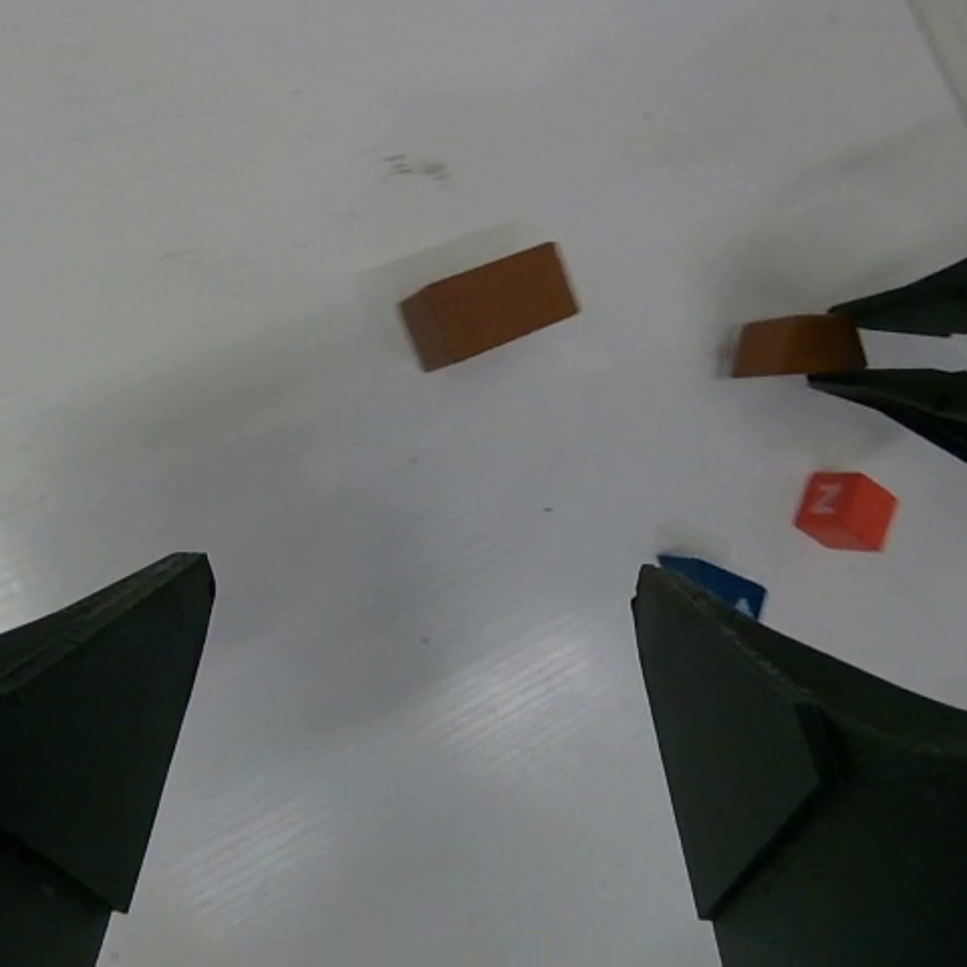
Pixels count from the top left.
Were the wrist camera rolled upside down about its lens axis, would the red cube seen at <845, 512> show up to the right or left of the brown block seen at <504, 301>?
Left.
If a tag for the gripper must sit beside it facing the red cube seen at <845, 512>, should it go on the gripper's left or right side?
Right.
